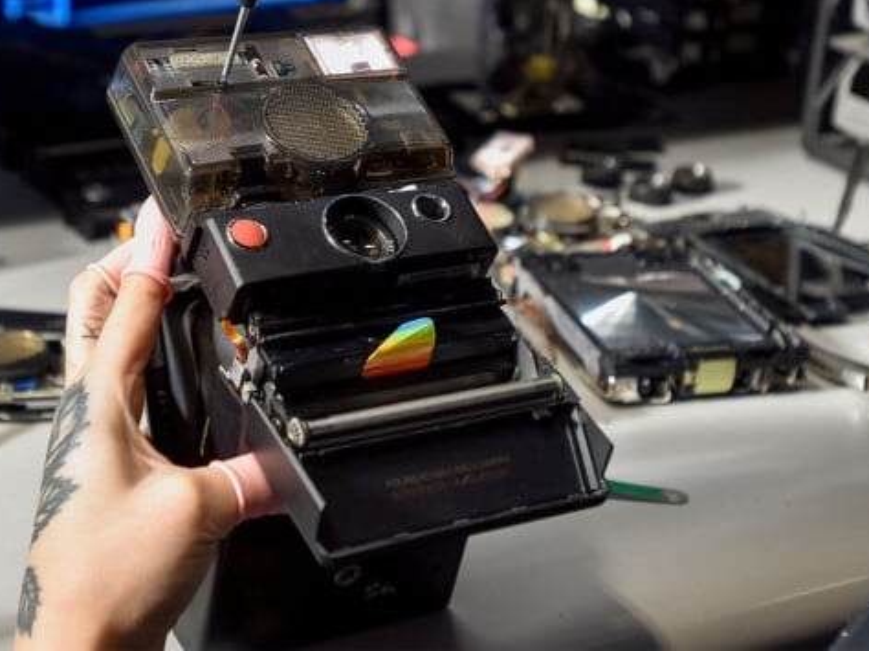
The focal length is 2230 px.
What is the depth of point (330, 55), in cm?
77.7
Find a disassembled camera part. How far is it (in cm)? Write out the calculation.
Location: (272, 121)
Opposite edges: (121, 121), (433, 118)
Apparent size = √((433 − 121)² + (121 − 118)²) = 312 px
True size ≈ 10.3 cm
Distance from the camera = focal length × true size ÷ apparent size = 2230 × 10.3 ÷ 312 = 73.6 cm
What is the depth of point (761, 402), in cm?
90.1
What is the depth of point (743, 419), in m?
0.886
